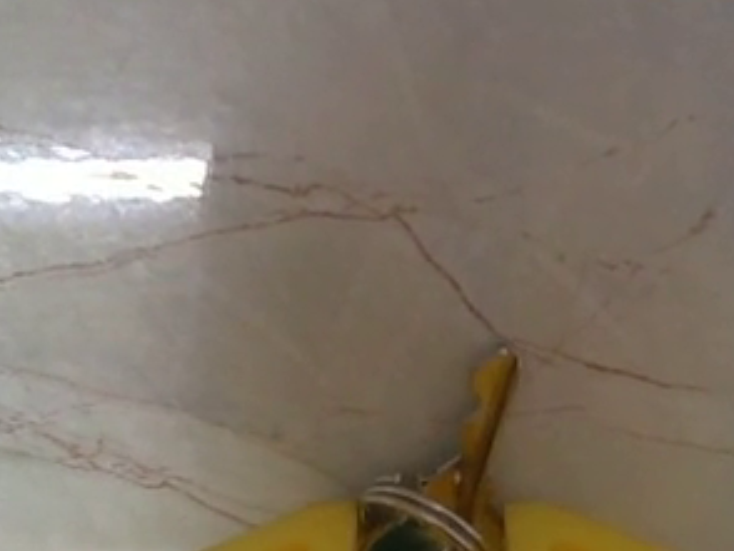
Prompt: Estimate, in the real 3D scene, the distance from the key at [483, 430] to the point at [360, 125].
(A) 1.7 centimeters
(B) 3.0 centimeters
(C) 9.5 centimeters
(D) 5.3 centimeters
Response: (B) 3.0 centimeters

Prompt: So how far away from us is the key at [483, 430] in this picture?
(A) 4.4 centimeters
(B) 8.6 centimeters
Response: (B) 8.6 centimeters

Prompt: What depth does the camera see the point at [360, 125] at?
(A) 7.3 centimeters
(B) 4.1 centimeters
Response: (A) 7.3 centimeters

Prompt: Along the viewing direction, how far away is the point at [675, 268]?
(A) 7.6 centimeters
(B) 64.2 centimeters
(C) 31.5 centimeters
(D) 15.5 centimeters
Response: (A) 7.6 centimeters

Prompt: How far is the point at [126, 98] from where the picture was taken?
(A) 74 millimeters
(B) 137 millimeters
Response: (A) 74 millimeters

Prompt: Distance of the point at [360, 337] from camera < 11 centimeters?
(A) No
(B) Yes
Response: (B) Yes

